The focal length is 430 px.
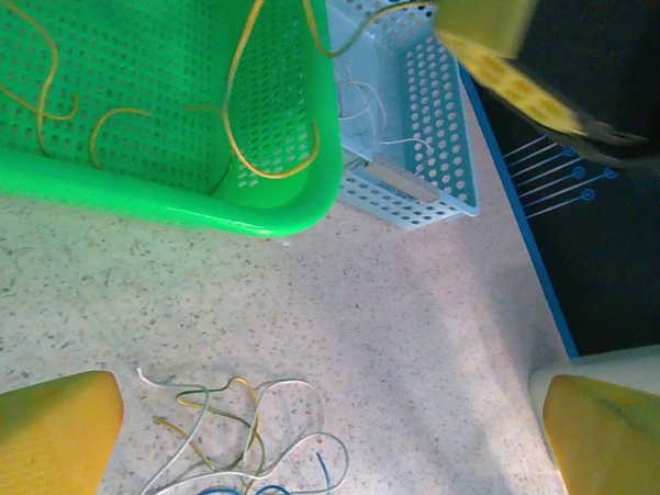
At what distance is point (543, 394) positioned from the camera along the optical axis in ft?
1.68

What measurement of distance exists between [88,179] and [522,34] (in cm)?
16.3

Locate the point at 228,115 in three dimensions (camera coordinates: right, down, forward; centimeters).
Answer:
(-8.3, -10.8, 34.7)

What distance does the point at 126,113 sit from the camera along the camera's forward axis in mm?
288

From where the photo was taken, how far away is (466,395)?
440mm

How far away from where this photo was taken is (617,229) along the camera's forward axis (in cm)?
61.6

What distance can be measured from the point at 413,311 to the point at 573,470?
34.5 cm

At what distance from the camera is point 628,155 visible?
0.13 metres

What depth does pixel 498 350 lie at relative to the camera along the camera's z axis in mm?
507

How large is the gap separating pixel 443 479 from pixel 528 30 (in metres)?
0.38

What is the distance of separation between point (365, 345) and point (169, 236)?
0.611 ft

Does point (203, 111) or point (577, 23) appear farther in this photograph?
point (203, 111)

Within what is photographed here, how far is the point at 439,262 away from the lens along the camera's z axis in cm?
48.5

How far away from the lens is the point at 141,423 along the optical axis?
241 mm

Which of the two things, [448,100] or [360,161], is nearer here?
[360,161]

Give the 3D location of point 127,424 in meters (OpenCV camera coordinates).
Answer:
(-0.113, 0.099, 0.237)

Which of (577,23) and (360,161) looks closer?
(577,23)

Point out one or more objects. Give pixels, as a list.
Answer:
- light blue basket [412, 143]
